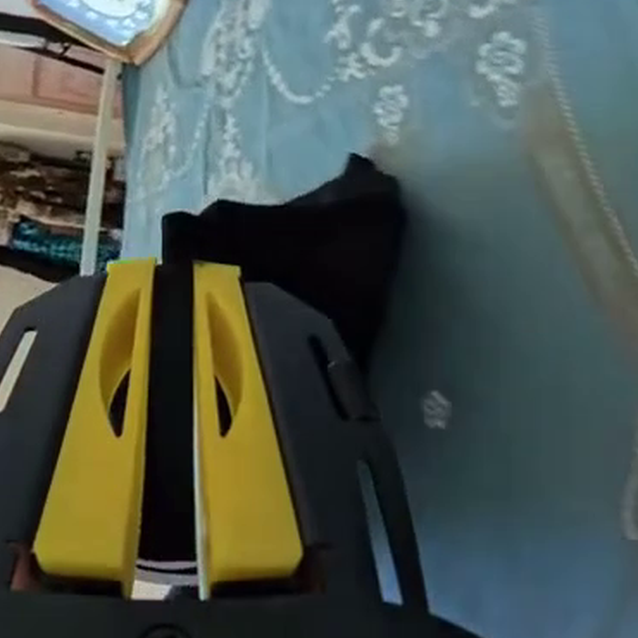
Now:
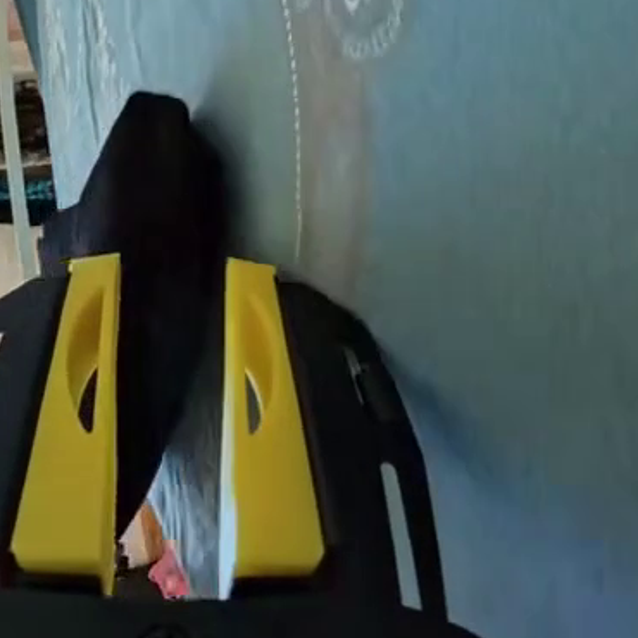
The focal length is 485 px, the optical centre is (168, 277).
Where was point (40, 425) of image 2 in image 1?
moved
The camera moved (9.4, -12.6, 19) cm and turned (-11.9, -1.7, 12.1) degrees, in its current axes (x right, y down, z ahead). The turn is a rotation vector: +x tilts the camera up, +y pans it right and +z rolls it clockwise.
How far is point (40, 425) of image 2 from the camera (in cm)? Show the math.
Match in image 1: it moved, so can't triangulate
Estimated depth ≈ 7.7 cm
